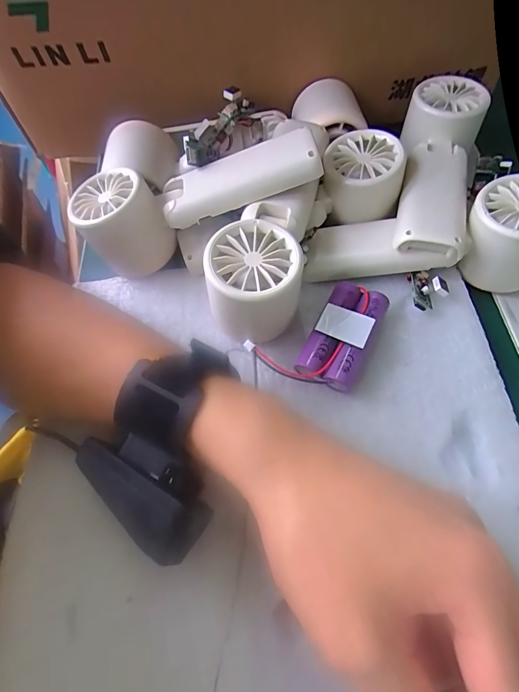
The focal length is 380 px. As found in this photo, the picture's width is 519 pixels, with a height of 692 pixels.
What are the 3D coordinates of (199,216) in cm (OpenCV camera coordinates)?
(-3.9, -8.4, 24.6)

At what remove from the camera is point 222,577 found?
19.0cm

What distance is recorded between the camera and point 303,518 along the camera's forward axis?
0.13 metres

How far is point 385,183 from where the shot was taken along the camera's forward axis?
0.25 meters

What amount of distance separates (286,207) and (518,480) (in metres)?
0.20

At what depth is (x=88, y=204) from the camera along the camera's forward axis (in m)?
0.24

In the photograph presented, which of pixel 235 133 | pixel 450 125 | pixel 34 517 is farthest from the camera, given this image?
pixel 235 133

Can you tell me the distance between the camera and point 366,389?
229 mm

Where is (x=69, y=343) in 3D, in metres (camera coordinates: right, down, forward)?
(-0.092, -0.001, 0.184)

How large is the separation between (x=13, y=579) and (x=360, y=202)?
0.976 ft

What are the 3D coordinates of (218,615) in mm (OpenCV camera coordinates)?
(-20, 131, 184)

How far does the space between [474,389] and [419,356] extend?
36mm

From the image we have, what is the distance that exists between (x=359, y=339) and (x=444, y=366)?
0.193 feet

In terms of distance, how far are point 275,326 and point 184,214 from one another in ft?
0.31

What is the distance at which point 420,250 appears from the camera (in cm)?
24.5

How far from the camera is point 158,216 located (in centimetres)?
25.3

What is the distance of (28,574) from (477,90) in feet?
1.41

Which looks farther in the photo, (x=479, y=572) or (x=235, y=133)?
(x=235, y=133)

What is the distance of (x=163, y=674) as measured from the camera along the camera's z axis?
173 mm

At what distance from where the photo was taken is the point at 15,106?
31.3cm

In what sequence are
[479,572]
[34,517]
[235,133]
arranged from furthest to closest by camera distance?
[235,133] > [34,517] > [479,572]

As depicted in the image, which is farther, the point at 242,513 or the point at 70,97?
the point at 70,97

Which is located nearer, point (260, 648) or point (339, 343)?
point (260, 648)
